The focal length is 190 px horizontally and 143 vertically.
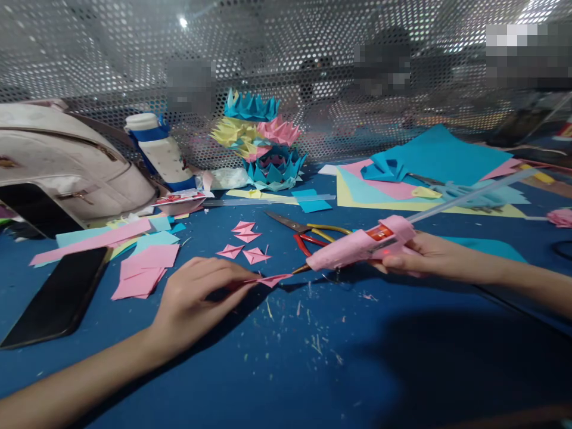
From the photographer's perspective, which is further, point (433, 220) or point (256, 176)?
point (256, 176)

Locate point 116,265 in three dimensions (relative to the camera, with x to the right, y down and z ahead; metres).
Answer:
(-0.280, 0.113, 0.274)

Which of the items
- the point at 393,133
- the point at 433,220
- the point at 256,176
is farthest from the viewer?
the point at 393,133

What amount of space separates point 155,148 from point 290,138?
0.288 m

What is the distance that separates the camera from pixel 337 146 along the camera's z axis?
61.8cm

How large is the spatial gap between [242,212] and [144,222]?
0.648 feet

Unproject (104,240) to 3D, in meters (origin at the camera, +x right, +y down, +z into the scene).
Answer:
(-0.336, 0.064, 0.302)

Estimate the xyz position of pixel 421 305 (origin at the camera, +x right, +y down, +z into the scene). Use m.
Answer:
(0.153, 0.138, 0.237)

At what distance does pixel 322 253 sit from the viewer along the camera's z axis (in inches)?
7.45

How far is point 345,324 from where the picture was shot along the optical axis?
0.220 meters

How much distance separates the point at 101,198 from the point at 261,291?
0.379 meters

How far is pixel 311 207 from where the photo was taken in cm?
39.0

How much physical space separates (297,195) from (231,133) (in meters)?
0.224

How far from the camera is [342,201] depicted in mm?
410

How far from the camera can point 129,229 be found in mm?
322

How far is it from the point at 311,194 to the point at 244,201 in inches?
6.08

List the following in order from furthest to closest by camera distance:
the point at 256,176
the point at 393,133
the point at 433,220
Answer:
the point at 393,133 > the point at 256,176 > the point at 433,220

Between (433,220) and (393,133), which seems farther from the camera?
(393,133)

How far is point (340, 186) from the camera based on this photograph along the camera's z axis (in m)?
0.456

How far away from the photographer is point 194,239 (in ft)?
1.042

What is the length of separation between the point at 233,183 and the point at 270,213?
6.38 inches

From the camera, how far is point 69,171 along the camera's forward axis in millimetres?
268
